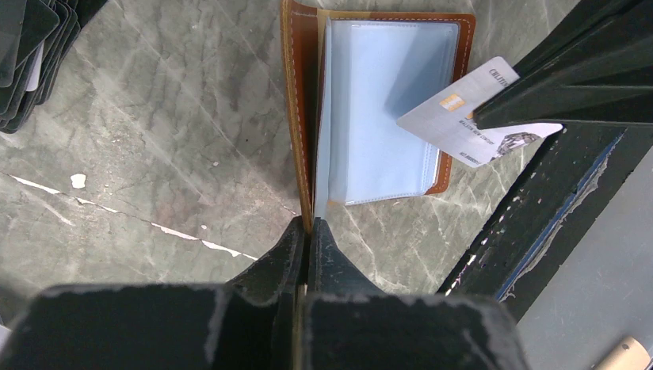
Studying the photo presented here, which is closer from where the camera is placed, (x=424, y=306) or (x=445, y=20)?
(x=424, y=306)

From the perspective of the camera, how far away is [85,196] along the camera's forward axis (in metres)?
0.16

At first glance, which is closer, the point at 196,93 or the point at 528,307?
the point at 196,93

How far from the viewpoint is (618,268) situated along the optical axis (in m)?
0.38

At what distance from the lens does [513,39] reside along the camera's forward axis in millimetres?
214

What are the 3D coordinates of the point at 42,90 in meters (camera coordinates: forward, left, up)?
(0.134, 0.112, 0.037)

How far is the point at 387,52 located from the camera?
0.17 m

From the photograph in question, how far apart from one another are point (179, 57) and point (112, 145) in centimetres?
5.0

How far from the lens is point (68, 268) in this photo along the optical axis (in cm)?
16.7

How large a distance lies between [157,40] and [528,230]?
305 mm

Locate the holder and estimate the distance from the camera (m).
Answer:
(372, 104), 0.173 m

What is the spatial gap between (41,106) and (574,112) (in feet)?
0.76

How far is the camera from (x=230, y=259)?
0.651ft

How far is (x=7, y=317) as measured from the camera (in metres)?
0.17

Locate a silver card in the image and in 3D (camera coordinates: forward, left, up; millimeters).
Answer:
[457, 120], at (170, -65, 32)

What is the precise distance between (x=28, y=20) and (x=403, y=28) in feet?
0.49

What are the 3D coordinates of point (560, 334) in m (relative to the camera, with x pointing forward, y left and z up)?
(0.389, -0.270, -0.172)

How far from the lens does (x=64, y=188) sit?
0.15m

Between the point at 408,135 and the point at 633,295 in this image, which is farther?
the point at 633,295
